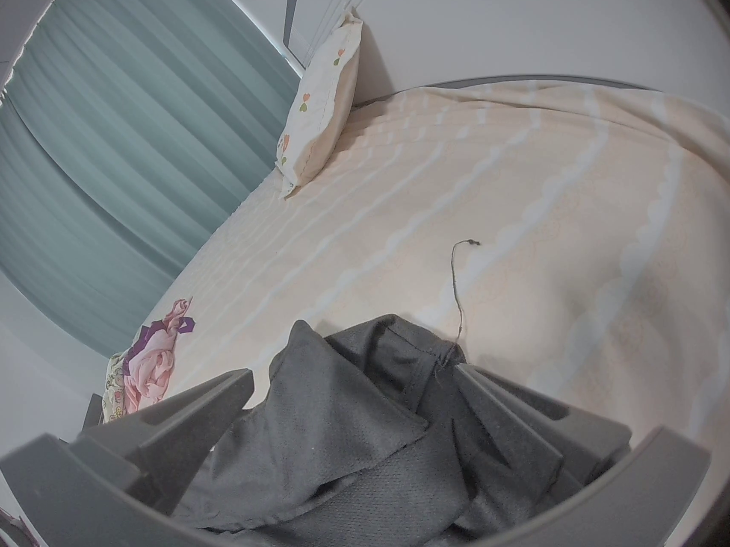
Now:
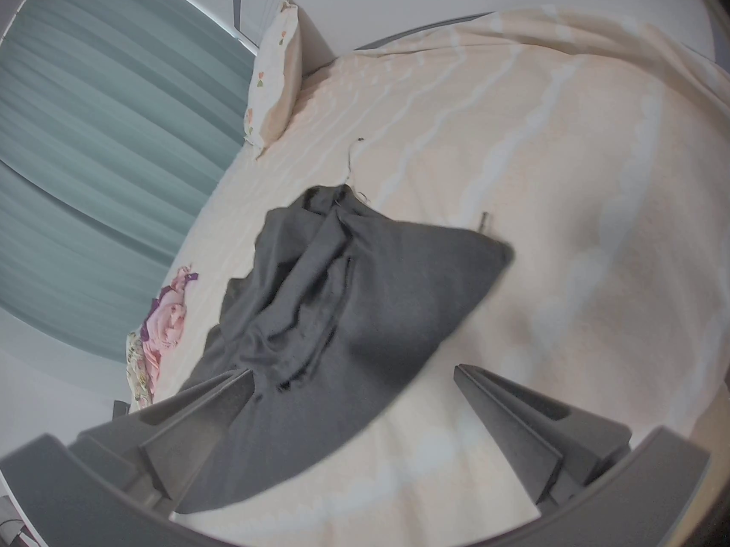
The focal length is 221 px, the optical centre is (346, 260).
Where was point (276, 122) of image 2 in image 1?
[316, 157]
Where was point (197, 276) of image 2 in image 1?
[192, 327]
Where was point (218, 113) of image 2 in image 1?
[252, 130]
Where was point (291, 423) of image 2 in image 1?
out of view
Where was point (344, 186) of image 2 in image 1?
[454, 348]
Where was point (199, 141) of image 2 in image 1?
[227, 156]
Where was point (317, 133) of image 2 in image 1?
[377, 191]
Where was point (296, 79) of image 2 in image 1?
[346, 109]
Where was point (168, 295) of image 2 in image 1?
[158, 336]
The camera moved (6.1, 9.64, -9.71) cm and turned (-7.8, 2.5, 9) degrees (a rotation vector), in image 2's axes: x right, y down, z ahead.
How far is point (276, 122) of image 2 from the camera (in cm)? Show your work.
In image 1: (316, 157)
Lens distortion: too large to triangulate
Depth ≈ 51.8 cm
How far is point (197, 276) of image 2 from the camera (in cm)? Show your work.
In image 1: (192, 327)
Lens distortion: too large to triangulate
Depth ≈ 50.7 cm
